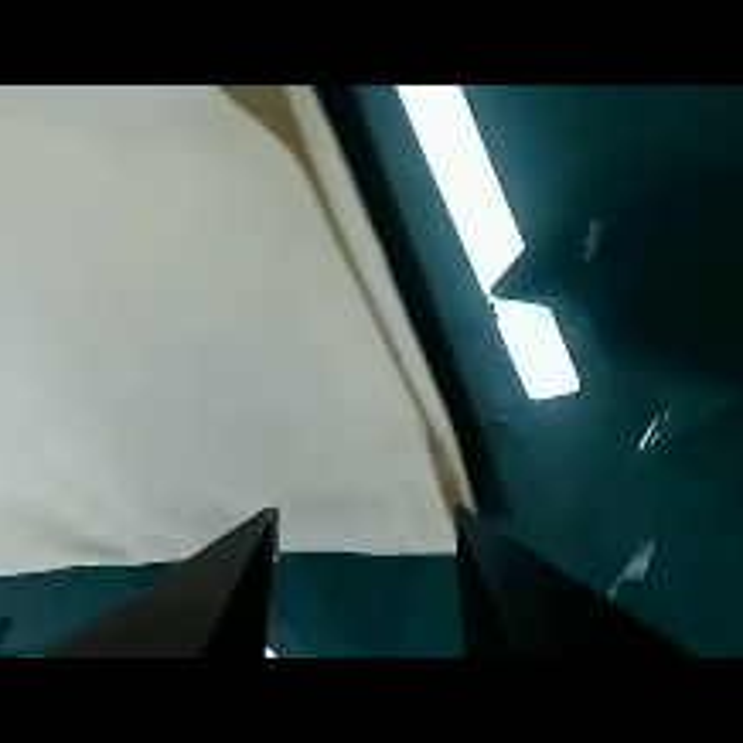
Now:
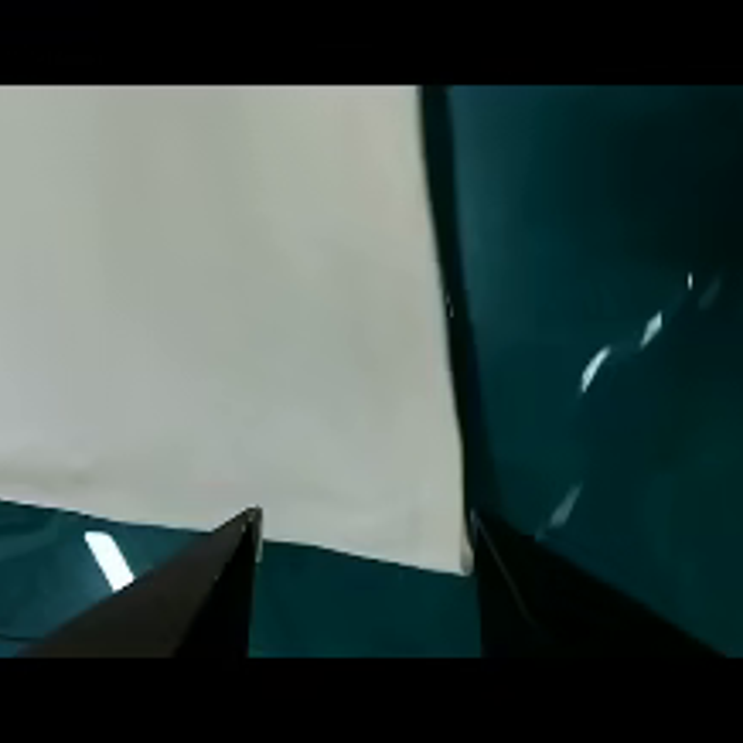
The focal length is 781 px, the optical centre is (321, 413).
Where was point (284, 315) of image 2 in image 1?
[233, 361]
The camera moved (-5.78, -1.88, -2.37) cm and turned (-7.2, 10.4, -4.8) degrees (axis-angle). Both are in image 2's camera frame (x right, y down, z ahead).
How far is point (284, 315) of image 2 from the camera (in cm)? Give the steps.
Same point in image 1: (233, 361)
Lens distortion: small
With the camera's turn undone = (233, 361) rotated by (7.2, -10.4, 4.8) degrees = (91, 243)
Disparity in x = 91 - 284 = -193 px
Pixels from centre = 91 - 321 = -230 px
Depth = (focal length * move right - pixels from centre * move ahead) / disparity = (781 * (-5.78) - (-230) * (-2.37)) / (-193) = (-4514.18 - 545.1) / (-193) = -5059.28 / (-193) = 26.2 cm
